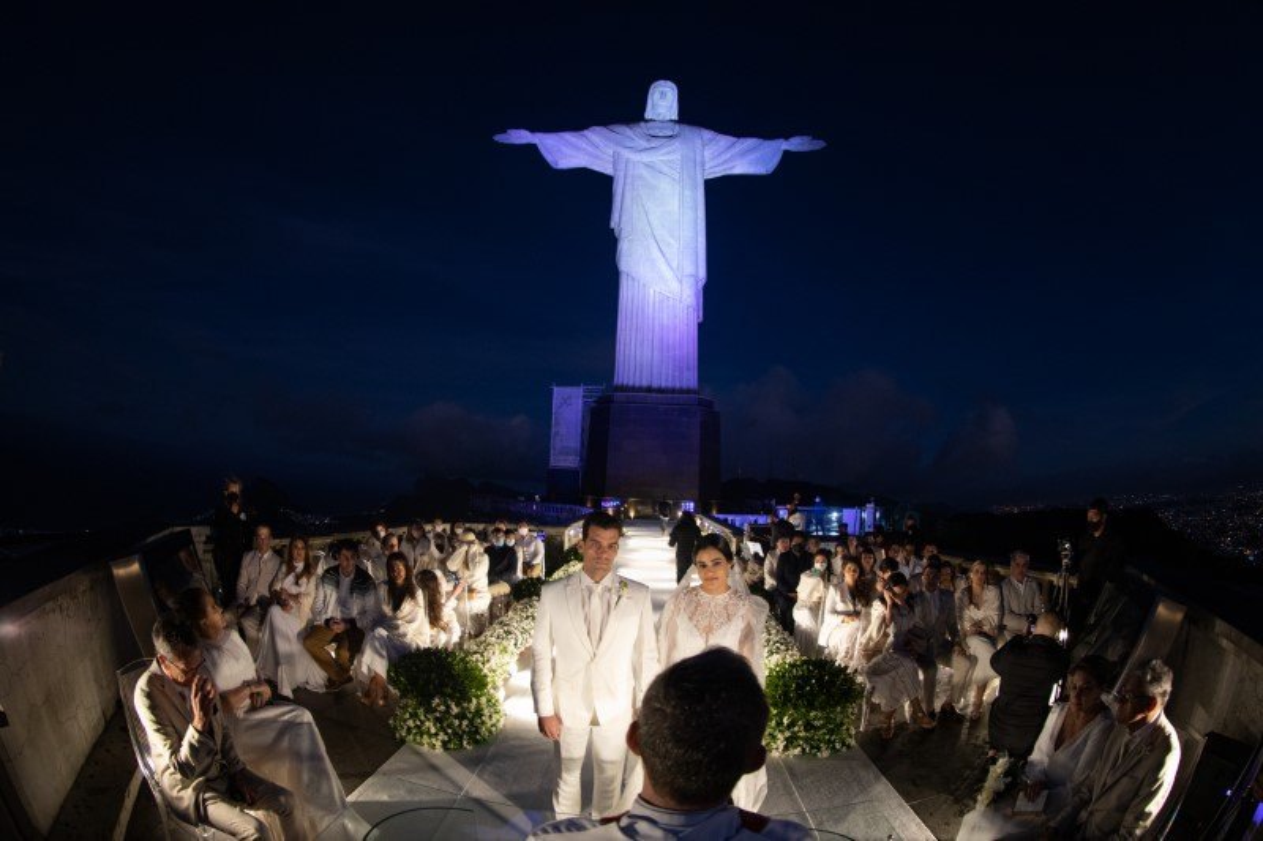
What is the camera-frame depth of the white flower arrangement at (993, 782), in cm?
474.6
